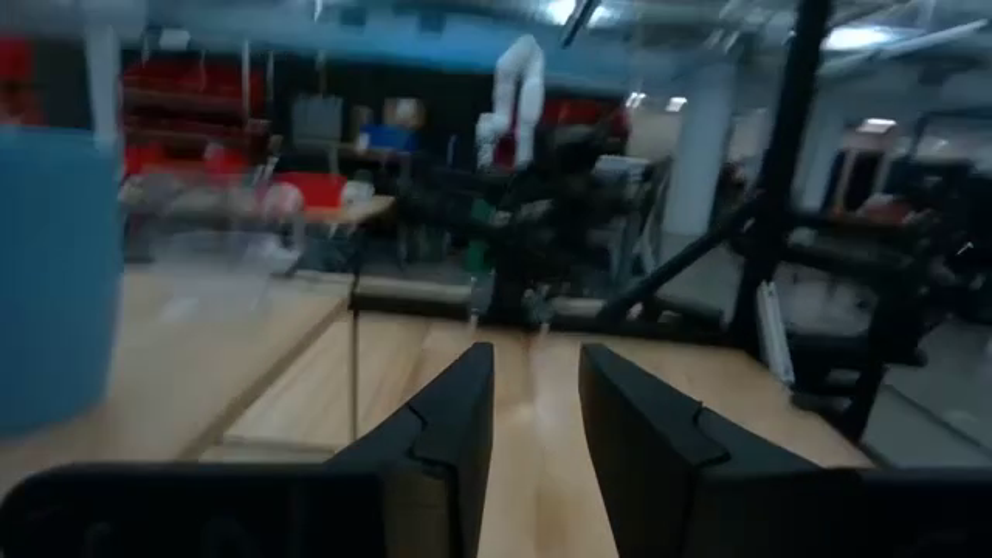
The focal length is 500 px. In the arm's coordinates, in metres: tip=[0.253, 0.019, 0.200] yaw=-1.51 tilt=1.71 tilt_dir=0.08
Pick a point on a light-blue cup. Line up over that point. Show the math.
Light-blue cup: at (59, 230)
Going straight down, the gripper lands: below the picture
Offset right in the picture ≈ -0.161 m
Offset up in the picture ≈ 0.065 m
Picture right, in the arm's axes = (cos(yaw), sin(yaw)) = (cos(-1.51), sin(-1.51)) = (0.061, -0.998)
Picture up, in the arm's axes = (-sin(yaw), cos(yaw)) = (0.998, 0.061)
Move = offset right × picture right + offset up × picture up = -0.161 × (0.061, -0.998) + 0.065 × (0.998, 0.061) = (0.055, 0.165) m
Target = tip + move = (0.253, 0.019) + (0.055, 0.165) = (0.308, 0.184) m
Length of the move = √(0.055² + 0.165²) = 0.174 m
Lined up to begin with (within 0.02 m)? 0.174 ≥ 0.02, so no
